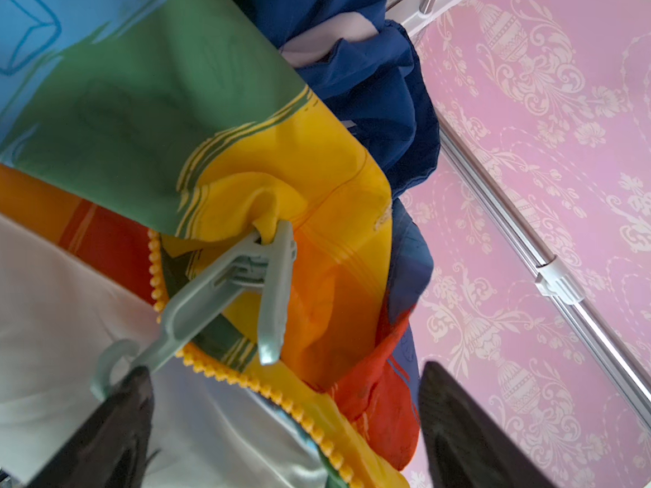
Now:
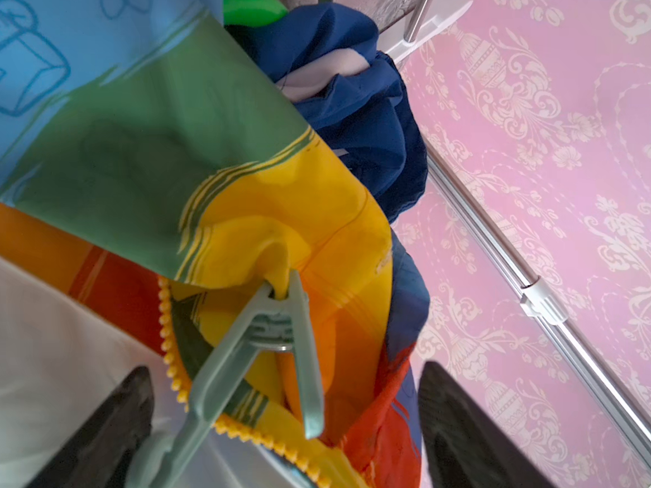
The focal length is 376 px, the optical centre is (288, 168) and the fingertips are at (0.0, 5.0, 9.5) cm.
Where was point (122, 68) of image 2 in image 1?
[114, 25]
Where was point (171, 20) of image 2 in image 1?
out of view
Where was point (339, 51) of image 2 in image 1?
[344, 14]
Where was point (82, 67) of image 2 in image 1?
[73, 24]
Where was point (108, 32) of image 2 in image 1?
out of view
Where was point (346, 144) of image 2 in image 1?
[354, 115]
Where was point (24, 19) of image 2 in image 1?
out of view
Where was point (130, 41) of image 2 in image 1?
out of view
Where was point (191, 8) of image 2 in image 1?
out of view
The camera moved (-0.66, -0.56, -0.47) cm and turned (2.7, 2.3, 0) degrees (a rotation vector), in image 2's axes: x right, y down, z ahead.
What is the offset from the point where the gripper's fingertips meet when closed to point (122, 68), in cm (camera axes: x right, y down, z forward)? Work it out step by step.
Same point in image 1: (114, 25)
Lens distortion: small
Corrected for the turn = (114, 25) rotated by (-2.7, -2.3, 0) degrees = (98, 42)
Parallax in y = 42 - 68 = -26 px
Pixels from centre = 42 - 168 = -126 px
Depth = (focal length * move down - pixels from centre * move ahead) / parallax = (376 * (-0.56) - (-126) * (-0.47)) / (-26) = (-210.56 - 59.22) / (-26) = -269.78 / (-26) = 10.4 cm
Right of the camera: about -4.6 cm
Down from the camera: about -2.6 cm
From the fingertips = (right, down, depth) - fingertips = (-4.6, -2.6, 10.4) - (0.0, 5.0, 9.5) = (-4.6, -7.6, 0.9) cm
Would closing now pinch that exact spot? no
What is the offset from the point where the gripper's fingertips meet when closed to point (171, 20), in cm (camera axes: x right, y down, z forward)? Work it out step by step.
Same point in image 1: out of view, so can't triangulate
Depth by eye: about 10.4 cm
Right of the camera: about -3.2 cm
Down from the camera: about -3.8 cm
From the fingertips = (right, down, depth) - fingertips = (-3.2, -3.8, 10.4) - (0.0, 5.0, 9.5) = (-3.2, -8.8, 0.9) cm
Would closing now pinch that exact spot? no
